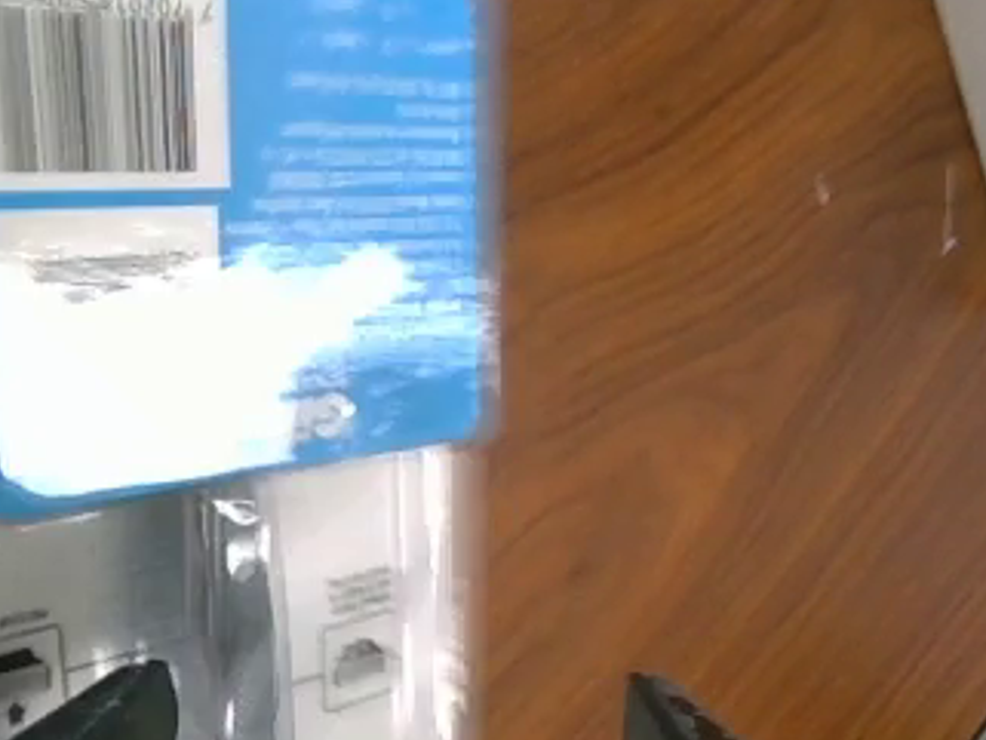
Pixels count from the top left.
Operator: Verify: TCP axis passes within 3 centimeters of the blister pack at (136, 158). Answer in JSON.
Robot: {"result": false}
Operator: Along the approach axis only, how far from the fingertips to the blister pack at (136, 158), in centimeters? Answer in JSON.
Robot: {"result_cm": 5.1}
